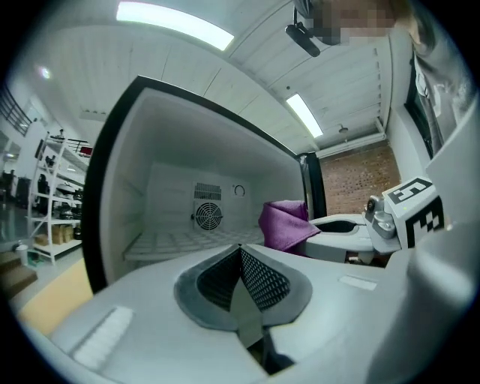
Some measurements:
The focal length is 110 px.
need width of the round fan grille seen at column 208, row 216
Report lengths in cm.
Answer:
7.9
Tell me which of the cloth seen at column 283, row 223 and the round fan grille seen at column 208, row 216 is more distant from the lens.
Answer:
round fan grille
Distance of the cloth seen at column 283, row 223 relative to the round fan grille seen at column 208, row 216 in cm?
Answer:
23.5
